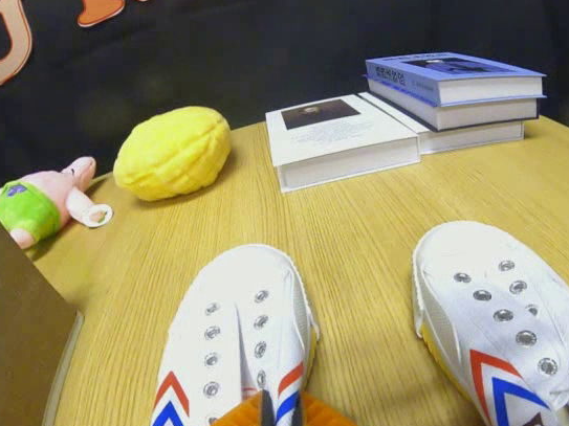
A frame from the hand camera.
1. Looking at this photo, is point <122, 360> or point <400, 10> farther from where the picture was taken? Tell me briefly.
Looks like point <400, 10>.
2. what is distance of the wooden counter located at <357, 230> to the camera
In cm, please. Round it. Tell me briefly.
28 cm from the camera.
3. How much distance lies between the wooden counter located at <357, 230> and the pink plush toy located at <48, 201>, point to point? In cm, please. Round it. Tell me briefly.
44 cm
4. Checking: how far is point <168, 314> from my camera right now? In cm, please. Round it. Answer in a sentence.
I'd say 25 cm.
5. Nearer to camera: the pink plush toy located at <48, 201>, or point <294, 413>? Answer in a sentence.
That would be point <294, 413>.
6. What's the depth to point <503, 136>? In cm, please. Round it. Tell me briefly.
About 36 cm from the camera.
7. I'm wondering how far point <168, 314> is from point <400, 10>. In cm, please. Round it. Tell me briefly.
Looks like 80 cm.
